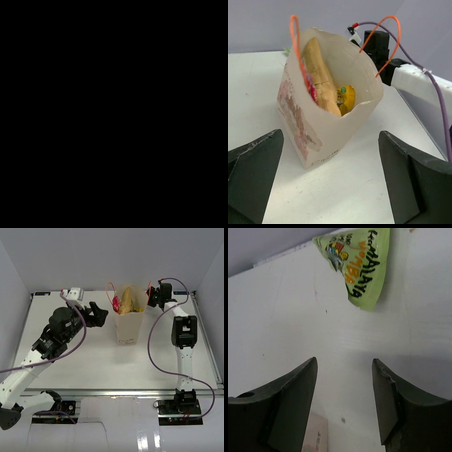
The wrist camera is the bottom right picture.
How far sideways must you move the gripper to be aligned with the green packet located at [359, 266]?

0.012 m right or so.

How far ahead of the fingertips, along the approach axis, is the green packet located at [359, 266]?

The green packet located at [359, 266] is 0.080 m ahead.

